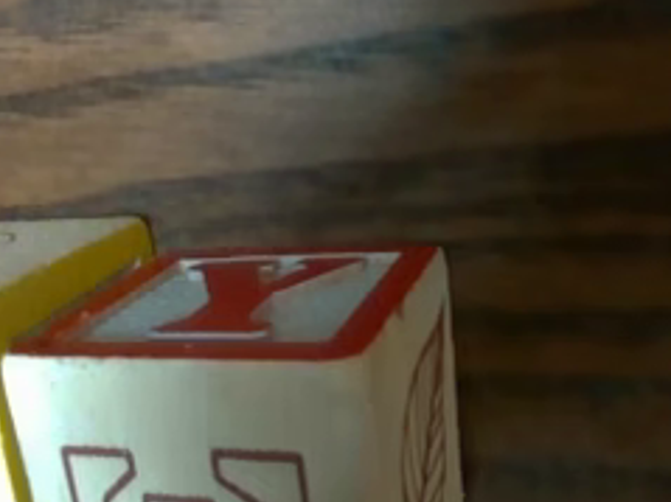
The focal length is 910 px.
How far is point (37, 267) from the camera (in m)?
0.08
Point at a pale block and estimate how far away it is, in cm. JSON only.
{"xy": [234, 399], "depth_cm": 6.4}
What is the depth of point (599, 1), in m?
0.07
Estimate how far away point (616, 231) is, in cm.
7.8
